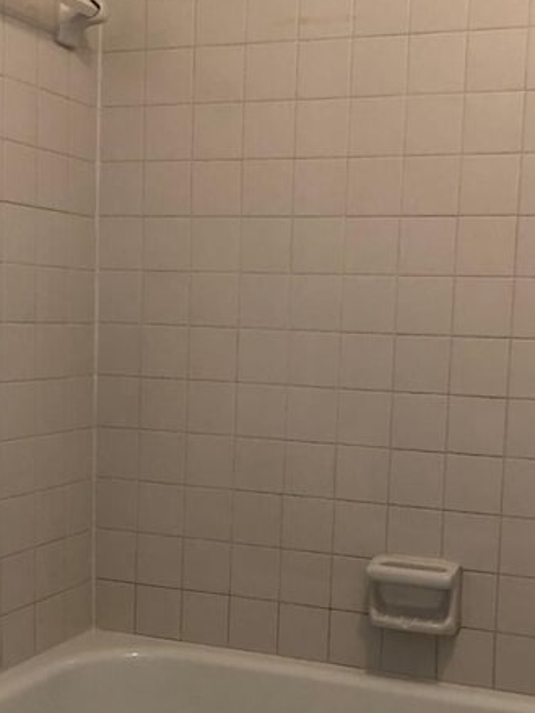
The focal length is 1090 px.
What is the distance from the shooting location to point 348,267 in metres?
2.26

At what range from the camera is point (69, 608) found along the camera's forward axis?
241 cm

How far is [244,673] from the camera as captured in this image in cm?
229

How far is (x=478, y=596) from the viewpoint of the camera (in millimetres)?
2168

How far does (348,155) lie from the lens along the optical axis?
225 centimetres

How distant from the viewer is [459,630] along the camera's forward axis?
7.14 feet

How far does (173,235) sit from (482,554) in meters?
0.95

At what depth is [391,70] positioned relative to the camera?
7.28 ft

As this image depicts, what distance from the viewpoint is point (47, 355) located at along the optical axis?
230 centimetres

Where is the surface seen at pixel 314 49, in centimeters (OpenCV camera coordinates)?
(10, -62, 228)

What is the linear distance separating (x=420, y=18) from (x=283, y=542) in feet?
3.62

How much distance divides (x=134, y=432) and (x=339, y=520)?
52 cm

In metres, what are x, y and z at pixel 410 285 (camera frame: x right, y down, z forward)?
(0.29, -0.14, 2.21)

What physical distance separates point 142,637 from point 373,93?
1288 mm

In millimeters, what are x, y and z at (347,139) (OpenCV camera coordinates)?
(163, -439, 2253)

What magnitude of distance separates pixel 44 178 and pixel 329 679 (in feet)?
3.92

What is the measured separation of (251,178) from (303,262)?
215 millimetres

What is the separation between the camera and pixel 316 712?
2222 mm
